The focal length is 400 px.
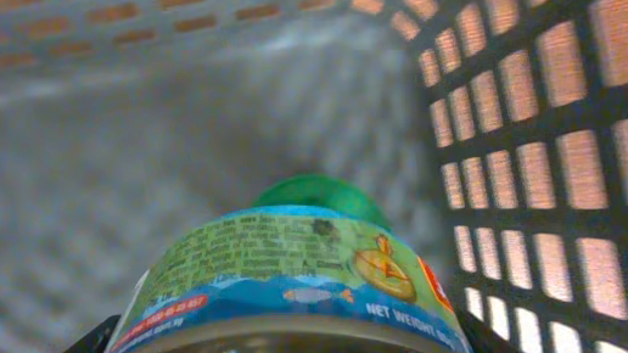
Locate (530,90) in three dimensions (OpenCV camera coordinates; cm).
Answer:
(8.1, -3.2, 15.4)

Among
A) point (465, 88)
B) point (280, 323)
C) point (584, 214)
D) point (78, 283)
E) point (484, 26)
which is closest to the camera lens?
point (280, 323)

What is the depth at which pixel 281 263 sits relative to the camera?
6.4cm

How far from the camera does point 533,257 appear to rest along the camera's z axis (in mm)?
165

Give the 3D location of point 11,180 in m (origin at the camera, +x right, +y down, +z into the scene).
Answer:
(-0.191, 0.003, 0.238)

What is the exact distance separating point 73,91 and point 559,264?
0.276 m

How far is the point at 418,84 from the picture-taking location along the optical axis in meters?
0.240

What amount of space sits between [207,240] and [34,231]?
0.753 ft

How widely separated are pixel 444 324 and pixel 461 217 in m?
0.160

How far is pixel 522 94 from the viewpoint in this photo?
158 millimetres

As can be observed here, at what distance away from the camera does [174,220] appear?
0.792 ft

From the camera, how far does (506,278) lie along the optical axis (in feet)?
0.608

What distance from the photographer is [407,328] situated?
63 millimetres

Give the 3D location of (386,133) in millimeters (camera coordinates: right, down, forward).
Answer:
(45, -27, 250)

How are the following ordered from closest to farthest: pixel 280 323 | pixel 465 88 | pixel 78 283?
1. pixel 280 323
2. pixel 465 88
3. pixel 78 283

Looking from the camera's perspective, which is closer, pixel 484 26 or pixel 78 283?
pixel 484 26

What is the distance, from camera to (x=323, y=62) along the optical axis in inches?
9.89

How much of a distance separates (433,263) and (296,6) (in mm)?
176

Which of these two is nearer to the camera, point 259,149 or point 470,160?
point 470,160

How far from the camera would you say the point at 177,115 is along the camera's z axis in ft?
0.805

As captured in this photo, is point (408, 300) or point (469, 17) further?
point (469, 17)

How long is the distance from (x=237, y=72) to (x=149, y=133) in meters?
0.068

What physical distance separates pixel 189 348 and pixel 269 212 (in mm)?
29
